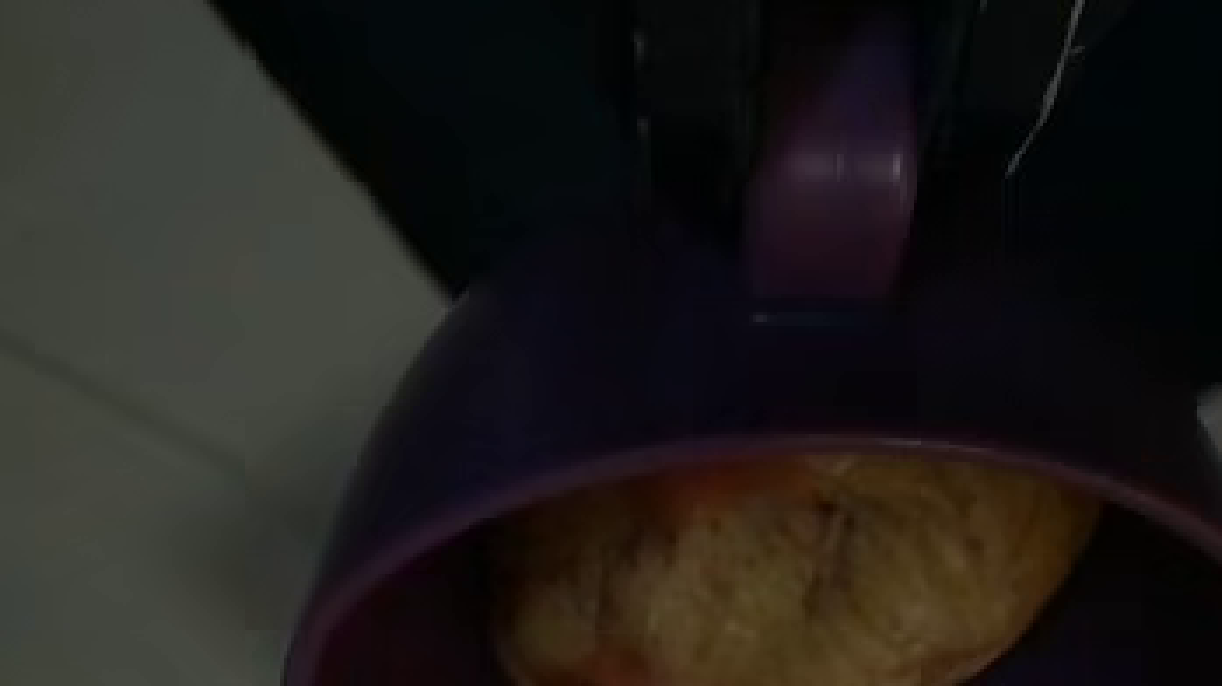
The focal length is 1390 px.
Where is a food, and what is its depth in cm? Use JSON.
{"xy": [712, 621], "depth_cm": 13.5}
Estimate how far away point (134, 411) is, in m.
0.89
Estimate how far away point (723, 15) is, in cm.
7.4
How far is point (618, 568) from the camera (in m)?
0.14
